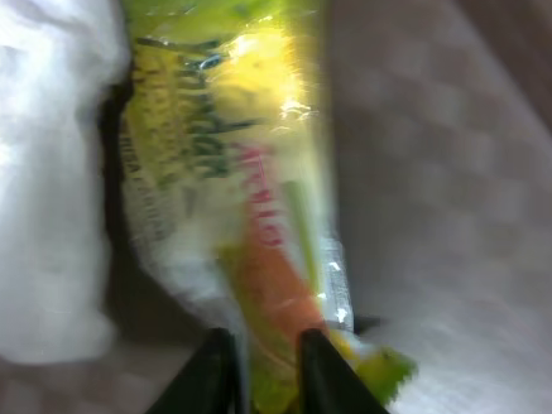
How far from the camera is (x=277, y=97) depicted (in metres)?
0.12

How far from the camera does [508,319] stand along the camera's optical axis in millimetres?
123

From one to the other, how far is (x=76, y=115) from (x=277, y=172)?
0.06 metres

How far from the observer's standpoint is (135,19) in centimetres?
12.3

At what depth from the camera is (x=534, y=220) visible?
0.405ft

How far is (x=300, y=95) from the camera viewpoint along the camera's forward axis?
12.1 centimetres

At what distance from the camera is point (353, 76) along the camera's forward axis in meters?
0.13

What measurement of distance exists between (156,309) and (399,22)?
0.12 m

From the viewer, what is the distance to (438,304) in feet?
0.41

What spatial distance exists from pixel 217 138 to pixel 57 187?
0.05 m

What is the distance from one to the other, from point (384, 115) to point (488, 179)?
36 mm

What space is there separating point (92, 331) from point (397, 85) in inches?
4.73

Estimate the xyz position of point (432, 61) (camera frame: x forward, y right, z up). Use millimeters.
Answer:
(126, 48, 45)

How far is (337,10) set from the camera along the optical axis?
129mm

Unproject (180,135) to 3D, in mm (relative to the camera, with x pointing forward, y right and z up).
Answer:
(122, -29, 21)

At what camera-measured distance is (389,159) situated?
126 millimetres

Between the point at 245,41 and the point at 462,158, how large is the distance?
0.241ft

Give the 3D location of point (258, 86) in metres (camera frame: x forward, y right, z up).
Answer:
(0.118, -0.005, 0.035)
